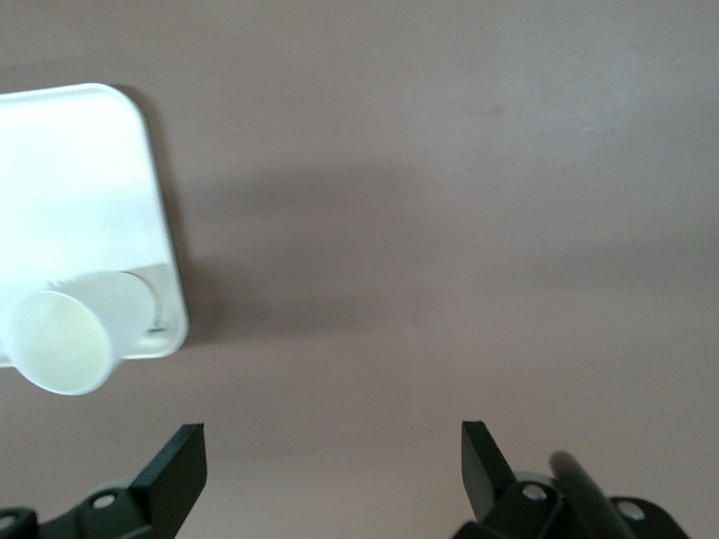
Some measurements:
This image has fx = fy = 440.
Input: What depth does the camera see point x=246, y=224 at, in centimetres? Return JSON.
Output: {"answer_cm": 34.5}
Input: I want to know how far point x=225, y=243 is from the camera. I need it in centimetres. Return JSON.
Output: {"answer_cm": 35.1}
Input: Depth of point x=89, y=472 from the viewer, in centimetres? Return JSON.
Output: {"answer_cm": 42.3}
Input: Where along the depth axis is point x=193, y=371, counting from the camera, in centimetres? Return JSON.
Output: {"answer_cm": 38.4}
Input: Range to point x=35, y=270, in centimetres? Return JSON.
Output: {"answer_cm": 36.6}
Input: How far is point x=428, y=491 from point x=658, y=385, in centimetres? Return JSON.
Output: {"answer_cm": 21.9}
Input: What depth does the camera see point x=658, y=385 at, in centimetres? Return JSON.
Output: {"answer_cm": 35.8}
Input: How far off is point x=428, y=491 from whoever took this picture, in centimetres? Return JSON.
Output: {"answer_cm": 40.1}
